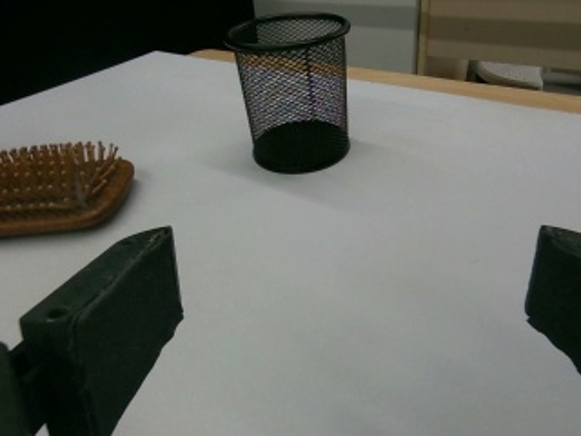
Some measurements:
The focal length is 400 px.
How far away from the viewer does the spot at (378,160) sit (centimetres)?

Around 30.9 cm

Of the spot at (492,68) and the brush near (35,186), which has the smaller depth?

The brush near (35,186)

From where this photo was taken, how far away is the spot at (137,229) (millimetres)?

Around 277 mm

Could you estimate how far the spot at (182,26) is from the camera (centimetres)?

Around 160.4 cm

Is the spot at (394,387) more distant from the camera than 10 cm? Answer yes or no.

Yes

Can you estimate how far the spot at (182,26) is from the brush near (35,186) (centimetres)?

Around 153.7 cm

